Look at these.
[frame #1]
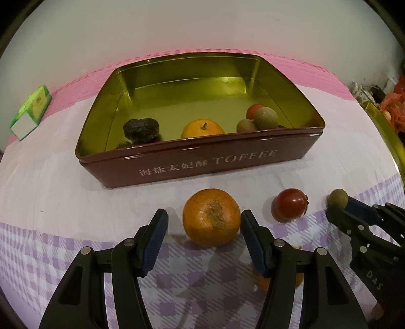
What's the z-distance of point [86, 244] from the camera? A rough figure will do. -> 10 cm
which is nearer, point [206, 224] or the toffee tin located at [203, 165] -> point [206, 224]
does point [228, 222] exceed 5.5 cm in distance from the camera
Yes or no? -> yes
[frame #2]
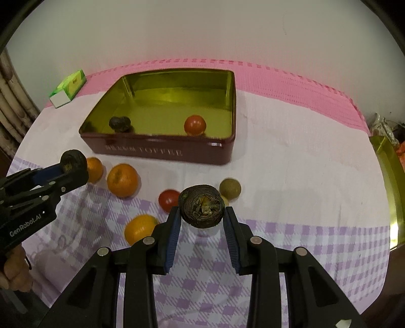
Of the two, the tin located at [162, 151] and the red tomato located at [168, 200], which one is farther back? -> the tin
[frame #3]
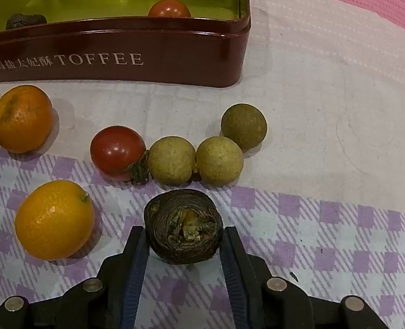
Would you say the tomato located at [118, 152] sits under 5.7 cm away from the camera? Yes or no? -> no
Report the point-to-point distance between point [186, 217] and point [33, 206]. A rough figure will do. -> 7 cm
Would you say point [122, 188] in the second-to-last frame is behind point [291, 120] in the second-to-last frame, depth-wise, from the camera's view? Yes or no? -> no
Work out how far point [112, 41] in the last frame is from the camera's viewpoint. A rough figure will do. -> 13 cm
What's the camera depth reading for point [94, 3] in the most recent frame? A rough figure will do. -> 21 cm
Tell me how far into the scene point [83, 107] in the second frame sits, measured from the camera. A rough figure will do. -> 30 cm
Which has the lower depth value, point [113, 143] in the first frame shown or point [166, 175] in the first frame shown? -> point [166, 175] in the first frame shown
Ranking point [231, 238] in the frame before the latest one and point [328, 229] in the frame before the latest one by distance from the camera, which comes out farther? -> point [328, 229] in the frame before the latest one
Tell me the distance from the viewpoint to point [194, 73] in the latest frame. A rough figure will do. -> 16 cm
